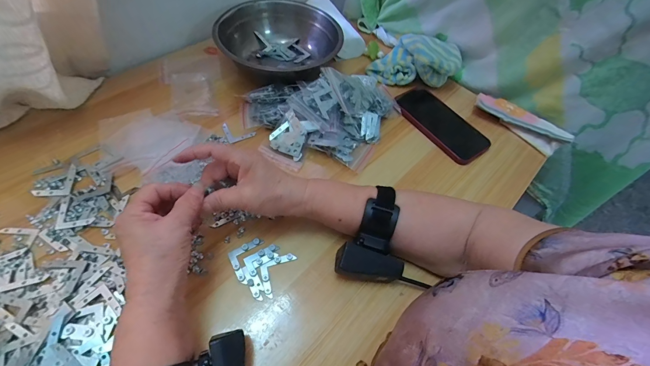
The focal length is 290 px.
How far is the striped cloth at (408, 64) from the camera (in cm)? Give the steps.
Endpoints: (367, 67), (459, 71)
Physical size ~ 16.8 cm
Apparent size = sqrt((459 - 367)**2 + (71 - 67)**2) = 92 px
Depth = focal length * physical size / apparent size = 290 * 16.8 / 92 = 53.0 cm
